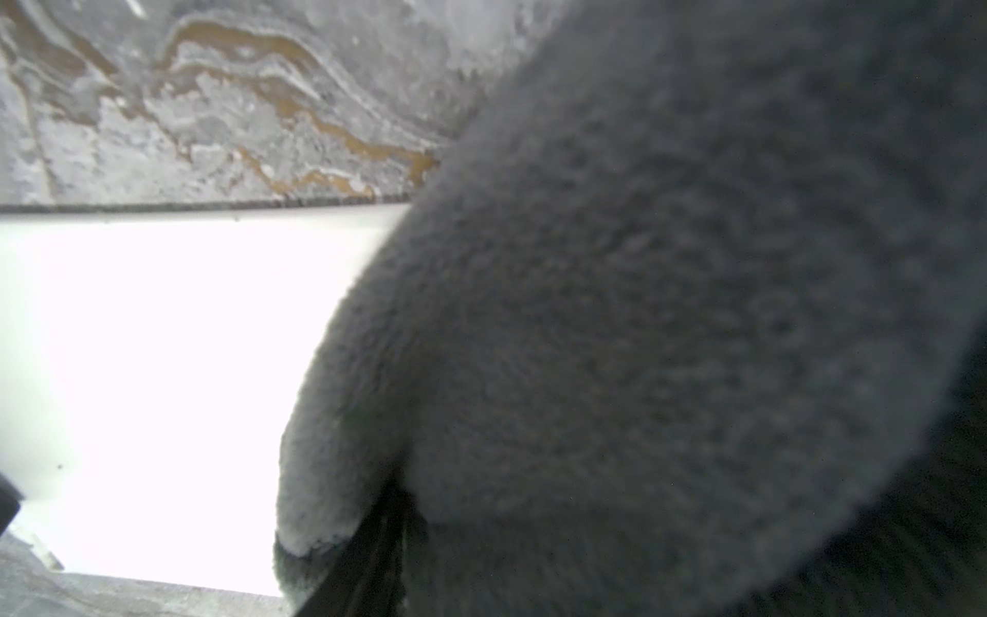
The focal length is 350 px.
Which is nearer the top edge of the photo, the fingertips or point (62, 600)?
The fingertips.

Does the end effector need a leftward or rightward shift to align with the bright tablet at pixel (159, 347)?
Left.

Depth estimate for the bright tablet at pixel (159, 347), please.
9.5 cm.

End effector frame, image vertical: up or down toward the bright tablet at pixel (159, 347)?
Up.

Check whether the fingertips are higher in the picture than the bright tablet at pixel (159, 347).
No.

